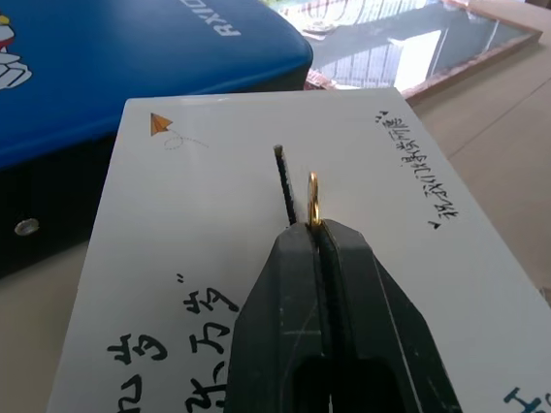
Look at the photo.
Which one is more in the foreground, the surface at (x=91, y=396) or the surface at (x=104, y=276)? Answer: The surface at (x=91, y=396).
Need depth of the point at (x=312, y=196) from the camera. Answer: 12.0 cm.
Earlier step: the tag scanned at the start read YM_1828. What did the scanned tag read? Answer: YM_1828
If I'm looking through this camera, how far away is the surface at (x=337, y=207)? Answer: 12.2 cm.
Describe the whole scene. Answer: Dark gripper jaws reach in from the bottom, closed on a thin gold-coloured item above a white board or book with dark Chinese writing and a small paper plane drawing. A blue object with white lettering sits at the upper left. Behind them is a pale floor with a shiny, reflective area at the upper right.
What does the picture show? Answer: A dark gripper holds a small, thin gold-coloured object over a white surface printed with Chinese characters, next to a blue object.
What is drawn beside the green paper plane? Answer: The paper plane is orange; a looping line trails from it.
